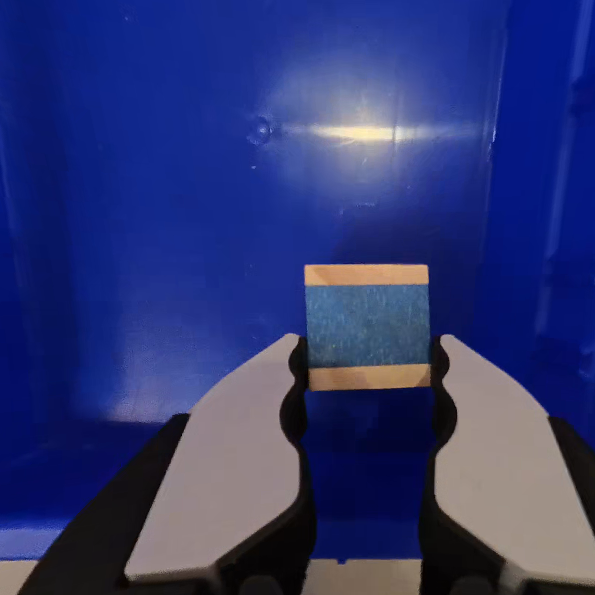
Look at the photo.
farther from lens, point (352,360) or point (423,403): point (423,403)
point (458,58) z distance from camera: 6.4 inches
point (418,200) vs point (221,431) nearer camera: point (221,431)
point (455,205) camera distance: 6.5 inches
